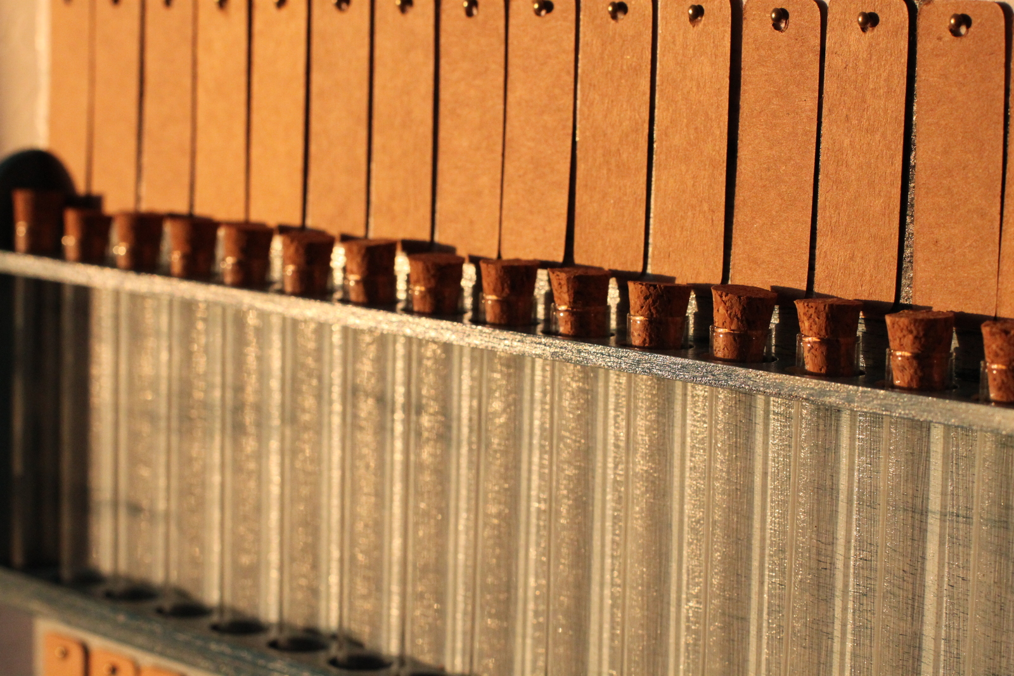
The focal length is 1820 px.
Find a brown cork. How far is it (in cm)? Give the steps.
Position in the image: (920, 348)
Endpoints: (919, 389), (921, 309)
Size in pixels = sqrt((921 - 919)**2 + (389 - 309)**2) = 80 px
Physical size ~ 2.0 cm
Distance = focal length * physical size / size in pixels = 1820 * 2.0 / 80 = 45.5 cm
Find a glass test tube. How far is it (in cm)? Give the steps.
Position in the image: (372, 496)
Endpoints: (369, 664), (375, 332)
Size in pixels = sqrt((375 - 369)**2 + (664 - 332)**2) = 332 px
Physical size ~ 10.5 cm
Distance = focal length * physical size / size in pixels = 1820 * 10.5 / 332 = 57.6 cm
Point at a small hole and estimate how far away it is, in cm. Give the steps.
Position in the image: (360, 661)
Endpoints: (331, 661), (390, 662)
Size in pixels = sqrt((390 - 331)**2 + (662 - 661)**2) = 59 px
Physical size ~ 1.9 cm
Distance = focal length * physical size / size in pixels = 1820 * 1.9 / 59 = 58.6 cm
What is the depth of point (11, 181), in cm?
63.1
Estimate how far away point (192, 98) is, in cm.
61.2
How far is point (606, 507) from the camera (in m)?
0.531
